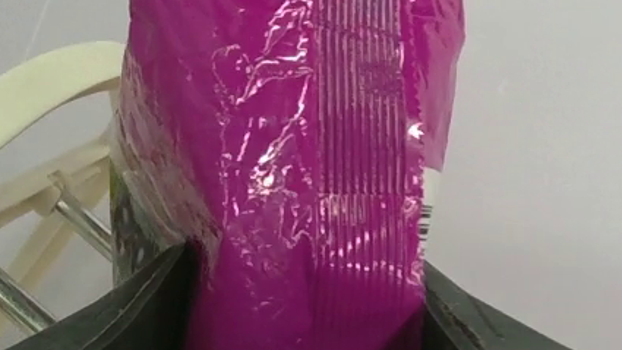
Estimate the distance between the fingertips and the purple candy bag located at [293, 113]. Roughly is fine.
about 5 centimeters
